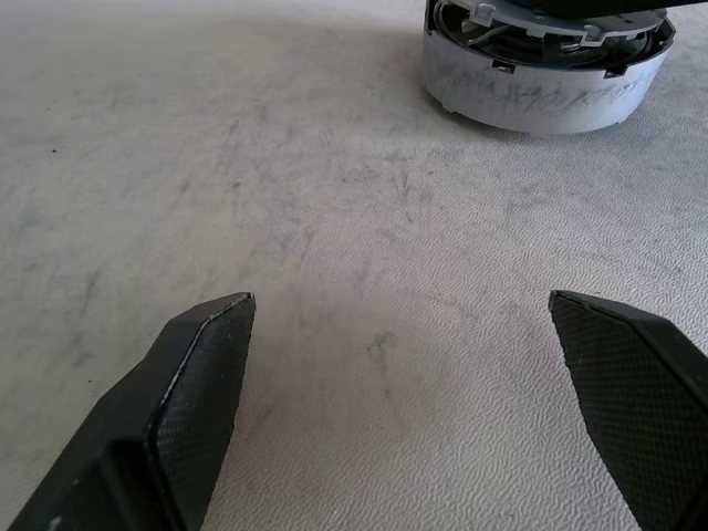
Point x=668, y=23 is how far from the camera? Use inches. About 6.2 inches
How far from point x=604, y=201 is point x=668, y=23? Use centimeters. About 7.6 centimeters
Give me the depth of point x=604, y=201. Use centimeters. About 14.2 centimeters
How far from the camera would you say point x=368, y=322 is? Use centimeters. About 11.0 centimeters
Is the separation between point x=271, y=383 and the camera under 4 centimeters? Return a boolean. False
